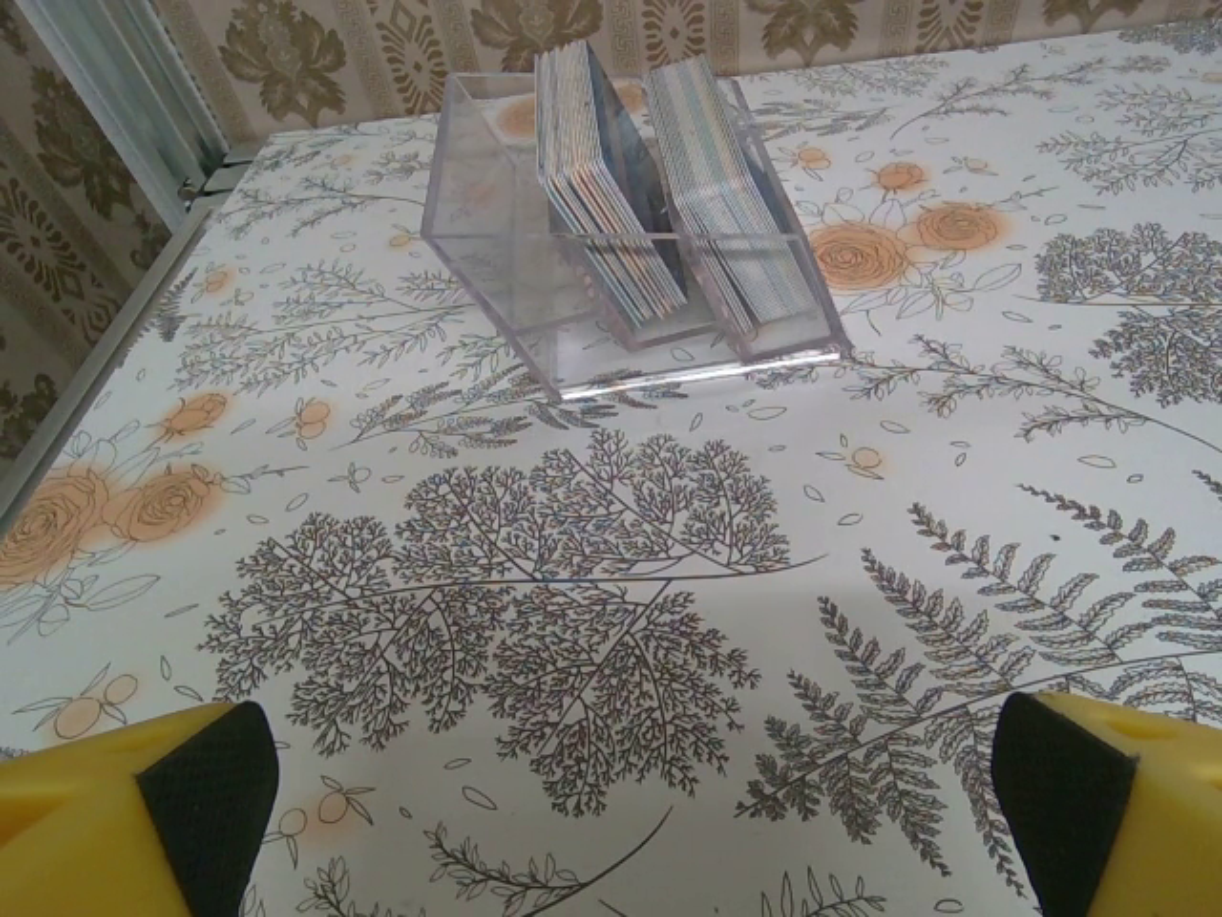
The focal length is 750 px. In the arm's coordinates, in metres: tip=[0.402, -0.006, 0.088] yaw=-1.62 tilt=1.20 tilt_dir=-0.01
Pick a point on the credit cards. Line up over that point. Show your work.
Credit cards: at (608, 182)
Spot straight below the gripper: (675, 878)
Offset right in the image ~ -0.003 m
Offset up in the image ~ 0.148 m
Image right, in the arm's axes = (cos(yaw), sin(yaw)) = (cos(-1.62), sin(-1.62)) = (-0.049, -0.999)
Image up, in the arm's axes = (-sin(yaw), cos(yaw)) = (0.999, -0.049)
Move = offset right * image right + offset up * image up = -0.003 * (-0.049, -0.999) + 0.148 * (0.999, -0.049) = (0.148, -0.004) m
Goal = tip + move = (0.402, -0.006) + (0.148, -0.004) = (0.550, -0.010) m
Length of the move = sqrt(0.148**2 + (-0.004)**2) = 0.148 m
Lined up already (within 0.02 m)? 0.148 >= 0.02, so no
